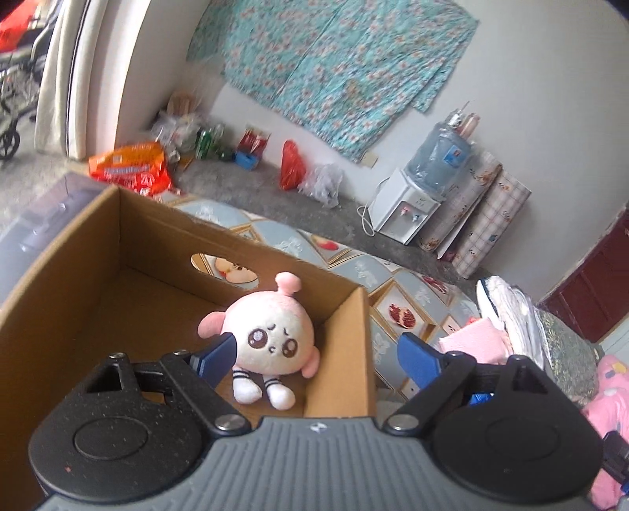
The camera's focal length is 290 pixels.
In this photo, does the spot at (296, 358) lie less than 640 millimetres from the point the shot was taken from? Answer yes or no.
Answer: yes
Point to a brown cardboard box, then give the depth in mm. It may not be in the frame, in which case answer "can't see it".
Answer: (125, 243), 293 millimetres
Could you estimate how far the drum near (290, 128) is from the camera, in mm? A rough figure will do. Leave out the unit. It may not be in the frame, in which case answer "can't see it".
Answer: can't see it
